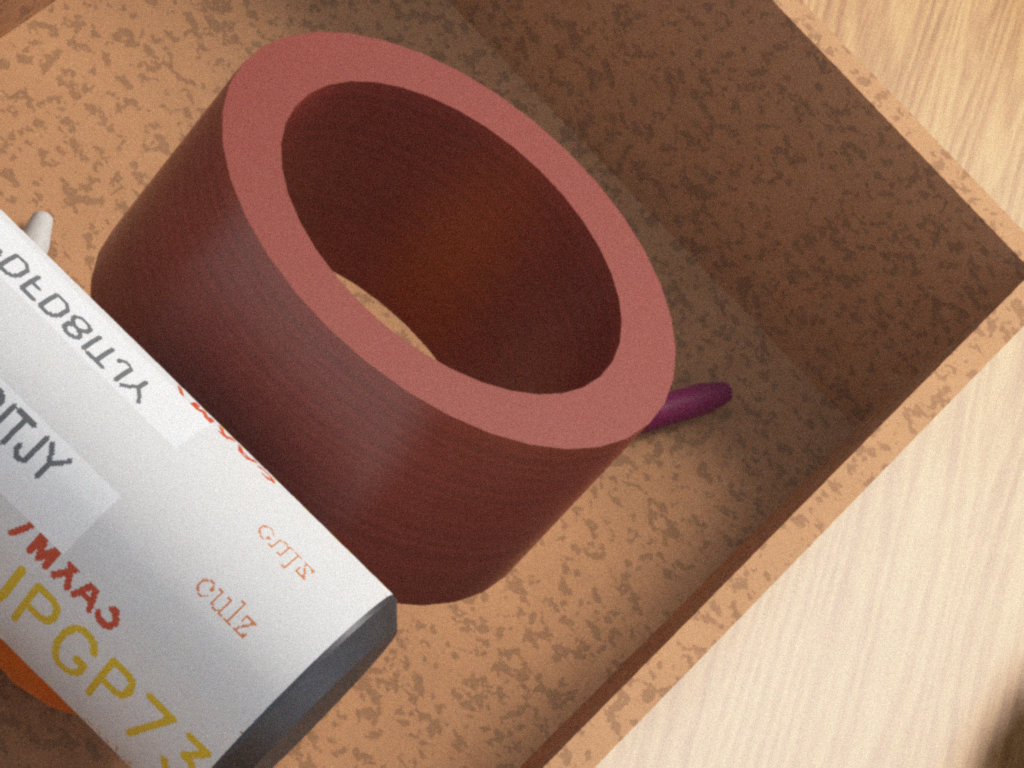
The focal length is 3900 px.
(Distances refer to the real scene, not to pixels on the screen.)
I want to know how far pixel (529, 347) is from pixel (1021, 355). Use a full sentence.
The vector from pixel (529, 347) to pixel (1021, 355) has a length of 20.0 centimetres.

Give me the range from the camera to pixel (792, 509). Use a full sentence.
The estimated depth of pixel (792, 509) from the camera is 78.9 centimetres.

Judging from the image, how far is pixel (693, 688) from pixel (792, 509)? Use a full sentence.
The 3D distance between pixel (693, 688) and pixel (792, 509) comes to 6.1 centimetres.

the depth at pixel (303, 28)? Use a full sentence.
The camera's distance to pixel (303, 28) comes out to 86.7 centimetres.

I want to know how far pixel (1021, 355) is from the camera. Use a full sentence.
Pixel (1021, 355) has a depth from the camera of 92.7 centimetres.

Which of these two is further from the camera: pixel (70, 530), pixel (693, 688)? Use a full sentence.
Between pixel (70, 530) and pixel (693, 688), the object deeper in the scene is pixel (693, 688).

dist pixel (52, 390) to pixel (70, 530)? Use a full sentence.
Measured point to point, pixel (52, 390) and pixel (70, 530) are 2.4 centimetres apart.

